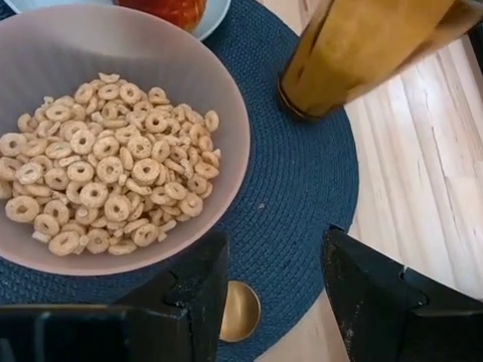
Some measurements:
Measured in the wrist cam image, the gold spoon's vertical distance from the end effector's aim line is 10.7 cm down.
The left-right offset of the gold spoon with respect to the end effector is 1.4 cm left.
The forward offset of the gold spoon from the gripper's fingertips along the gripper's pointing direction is 8.7 cm.
